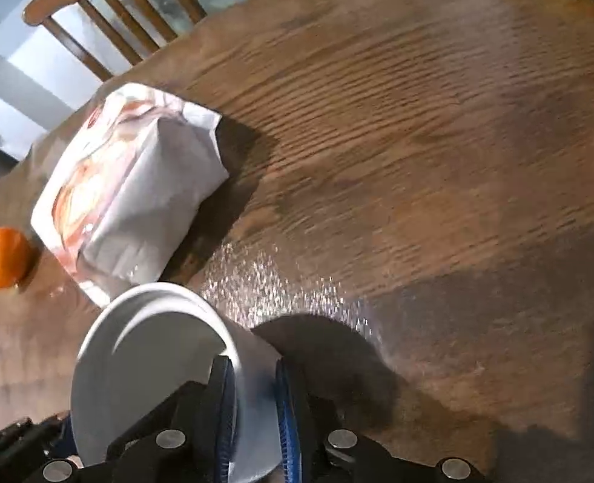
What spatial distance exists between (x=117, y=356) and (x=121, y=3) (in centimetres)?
107.6

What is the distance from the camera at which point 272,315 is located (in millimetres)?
175

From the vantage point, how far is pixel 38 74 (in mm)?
1042

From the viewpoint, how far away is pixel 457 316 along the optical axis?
142 millimetres

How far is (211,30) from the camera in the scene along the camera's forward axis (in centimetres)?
32.5

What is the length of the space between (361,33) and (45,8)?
96.3 centimetres

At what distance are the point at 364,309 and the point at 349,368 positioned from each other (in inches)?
1.03

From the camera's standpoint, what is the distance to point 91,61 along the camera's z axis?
2.812 ft

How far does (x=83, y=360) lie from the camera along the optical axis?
12.5cm

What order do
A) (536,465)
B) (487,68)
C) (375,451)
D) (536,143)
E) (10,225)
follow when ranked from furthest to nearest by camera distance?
(10,225) → (487,68) → (536,143) → (536,465) → (375,451)

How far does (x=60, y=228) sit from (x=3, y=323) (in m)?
0.194

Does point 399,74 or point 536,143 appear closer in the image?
point 536,143

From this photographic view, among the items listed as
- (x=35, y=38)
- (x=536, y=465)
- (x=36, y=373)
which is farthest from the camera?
(x=35, y=38)

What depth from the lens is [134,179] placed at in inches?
6.58

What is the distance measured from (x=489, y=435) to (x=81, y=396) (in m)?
0.161

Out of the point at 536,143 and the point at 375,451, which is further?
the point at 536,143

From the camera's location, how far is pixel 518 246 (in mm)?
142

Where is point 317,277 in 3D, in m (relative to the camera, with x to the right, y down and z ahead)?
(0.010, 0.017, 0.174)

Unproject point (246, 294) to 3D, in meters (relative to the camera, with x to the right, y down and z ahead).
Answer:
(-0.025, 0.027, 0.185)

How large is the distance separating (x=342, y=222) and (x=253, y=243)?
49mm

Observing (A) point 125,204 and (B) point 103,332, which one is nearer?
(B) point 103,332

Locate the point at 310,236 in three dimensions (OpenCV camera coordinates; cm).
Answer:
(0.7, -0.3, 18.5)

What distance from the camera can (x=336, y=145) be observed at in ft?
0.662
